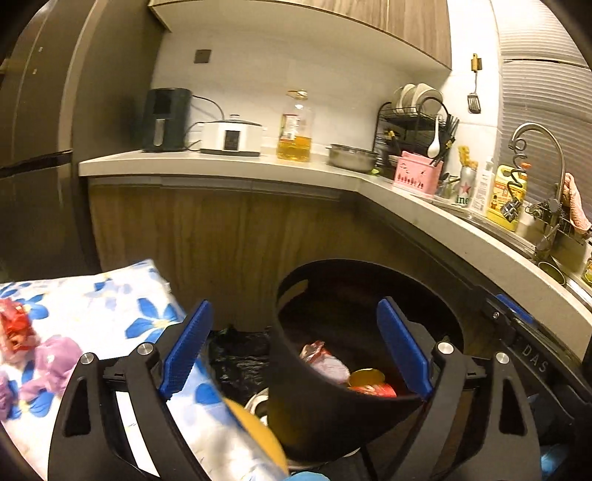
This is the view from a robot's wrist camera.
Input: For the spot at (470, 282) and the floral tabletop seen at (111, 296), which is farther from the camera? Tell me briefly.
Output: Probably the spot at (470, 282).
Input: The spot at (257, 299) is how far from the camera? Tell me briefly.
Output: Depth: 862mm.
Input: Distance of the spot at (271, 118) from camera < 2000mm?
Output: Yes.
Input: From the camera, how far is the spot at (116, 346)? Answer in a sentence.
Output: I'd say 190mm.
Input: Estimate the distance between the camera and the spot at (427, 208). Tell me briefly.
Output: Roughly 400mm from the viewpoint.
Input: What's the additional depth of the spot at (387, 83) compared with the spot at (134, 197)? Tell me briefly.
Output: Close to 470mm.
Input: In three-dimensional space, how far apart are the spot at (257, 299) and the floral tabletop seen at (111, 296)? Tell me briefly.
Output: Straight line: 632mm.
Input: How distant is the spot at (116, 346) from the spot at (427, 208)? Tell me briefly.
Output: Straight line: 559mm.
